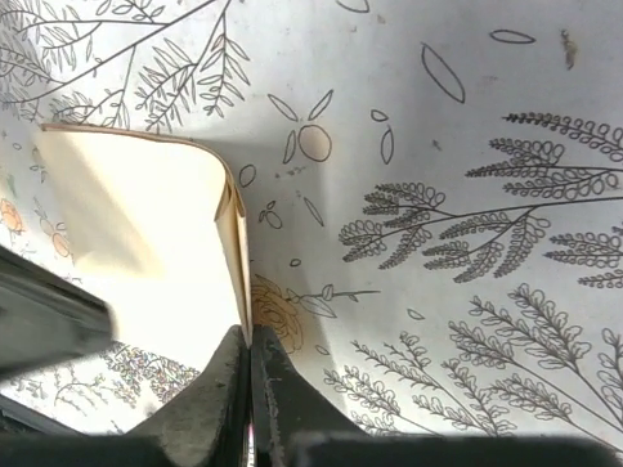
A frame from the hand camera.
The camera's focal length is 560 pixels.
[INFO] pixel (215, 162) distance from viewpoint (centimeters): 15
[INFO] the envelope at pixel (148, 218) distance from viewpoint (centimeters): 18
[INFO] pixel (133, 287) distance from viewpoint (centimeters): 21
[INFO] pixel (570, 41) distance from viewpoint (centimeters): 10
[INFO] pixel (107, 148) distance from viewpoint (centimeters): 18
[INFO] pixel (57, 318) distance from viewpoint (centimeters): 16
